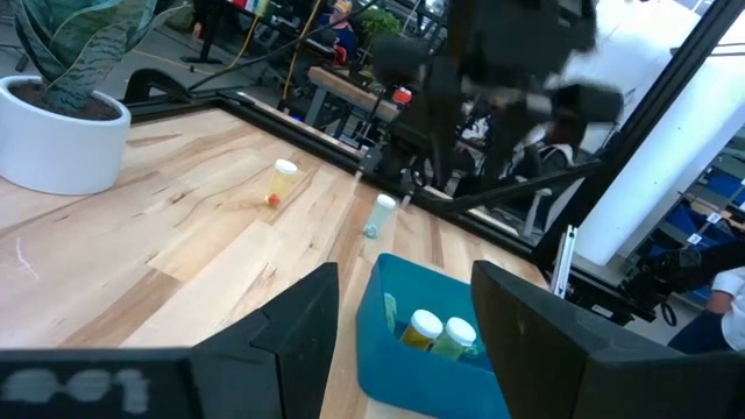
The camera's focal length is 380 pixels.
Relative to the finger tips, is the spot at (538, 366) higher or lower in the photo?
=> lower
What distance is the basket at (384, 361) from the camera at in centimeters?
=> 29.9
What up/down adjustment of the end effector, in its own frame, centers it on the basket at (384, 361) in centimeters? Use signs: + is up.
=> -15.7
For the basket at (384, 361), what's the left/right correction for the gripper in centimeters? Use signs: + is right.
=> -0.3
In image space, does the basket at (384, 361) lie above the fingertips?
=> no
